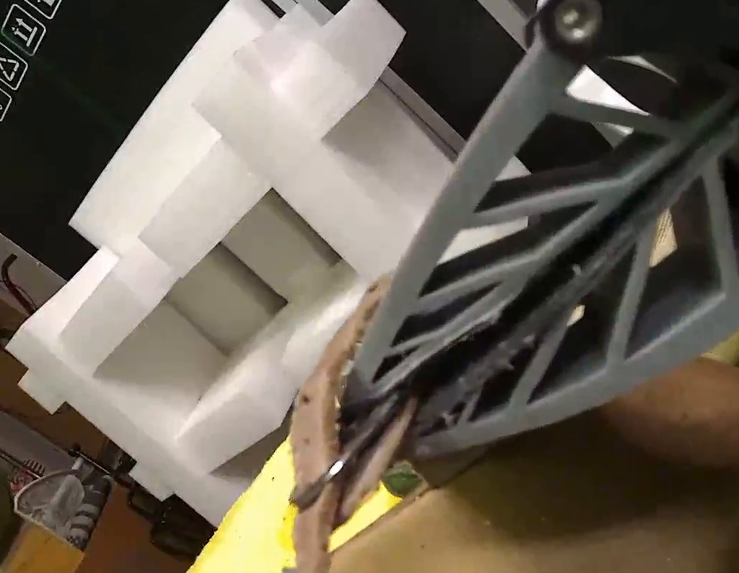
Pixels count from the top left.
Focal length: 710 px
Judge whether the buckle at pixel (343, 469) lies more than 0.06 metres away from the camera. Format: JSON
=> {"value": true}
What's the range from the camera to point (85, 107)? Report lengths in m. Format: JSON
=> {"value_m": 1.221}
Check the photo: how much farther is point (243, 395) than point (1, 493)? Report lengths in m. Format: JSON
=> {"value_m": 0.775}
I want to know how far point (733, 5) is from the camera. Report lengths in m. Format: JSON
=> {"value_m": 0.074}
Range to point (475, 99)? Report lengths in m. Format: JSON
=> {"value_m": 1.100}
What's the depth to point (11, 322)? Report lengths in m. Format: JSON
=> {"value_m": 2.734}
